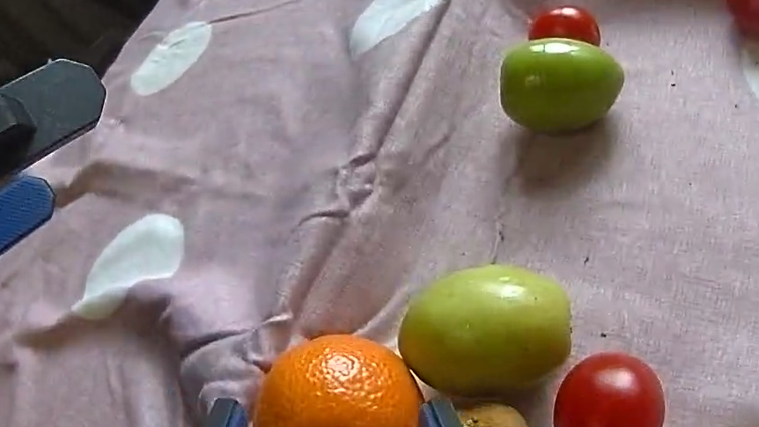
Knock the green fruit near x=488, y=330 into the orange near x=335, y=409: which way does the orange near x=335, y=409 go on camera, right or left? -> Left.
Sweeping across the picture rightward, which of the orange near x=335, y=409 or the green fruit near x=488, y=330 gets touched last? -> The green fruit.
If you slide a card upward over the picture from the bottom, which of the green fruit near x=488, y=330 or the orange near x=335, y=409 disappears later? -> The green fruit.
